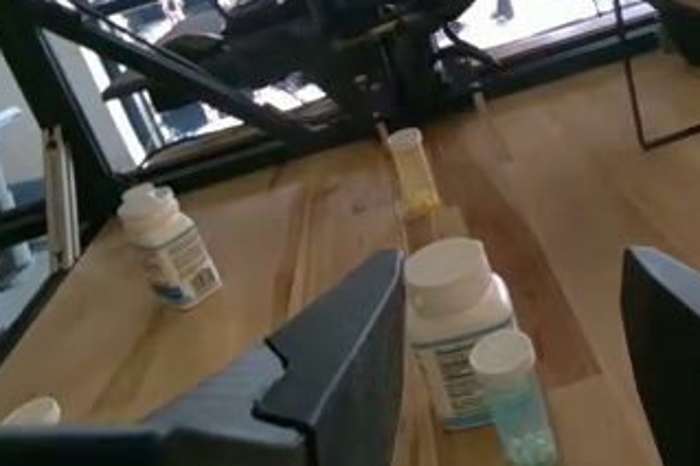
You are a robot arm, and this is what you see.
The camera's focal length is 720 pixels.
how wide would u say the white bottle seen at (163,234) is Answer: 4.0 cm, roughly.
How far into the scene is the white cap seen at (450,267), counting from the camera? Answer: It's 31.9 cm away.
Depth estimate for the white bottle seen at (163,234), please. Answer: Its depth is about 50.2 cm.
